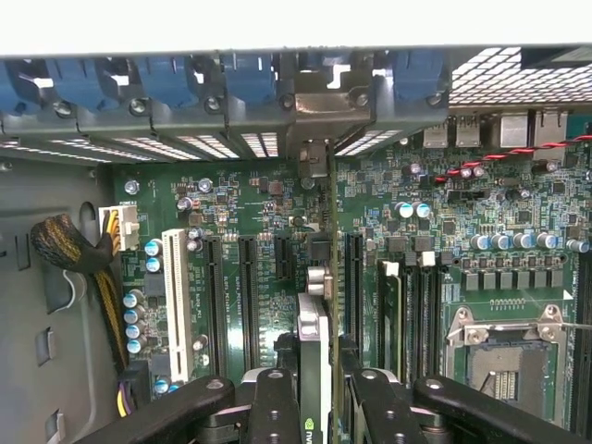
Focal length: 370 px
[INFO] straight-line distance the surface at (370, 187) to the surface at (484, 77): 3.6in
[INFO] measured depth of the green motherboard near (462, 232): 8.5in
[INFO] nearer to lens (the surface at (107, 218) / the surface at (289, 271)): the surface at (107, 218)
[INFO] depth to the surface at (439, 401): 3.7in
